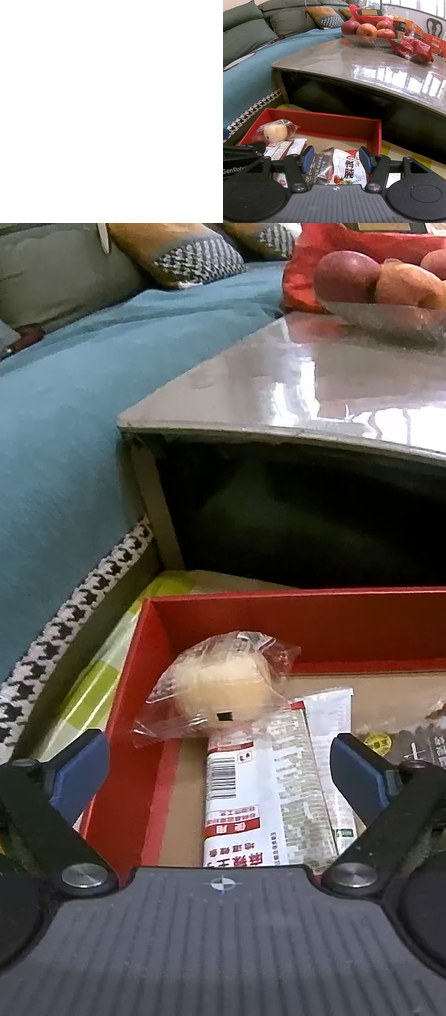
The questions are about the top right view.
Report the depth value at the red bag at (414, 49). about 31.0 cm
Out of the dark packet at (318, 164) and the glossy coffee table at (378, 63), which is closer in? the dark packet
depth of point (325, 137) about 30.1 cm
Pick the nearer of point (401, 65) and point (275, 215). point (275, 215)
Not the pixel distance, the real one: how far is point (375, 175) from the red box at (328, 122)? about 21.6 cm
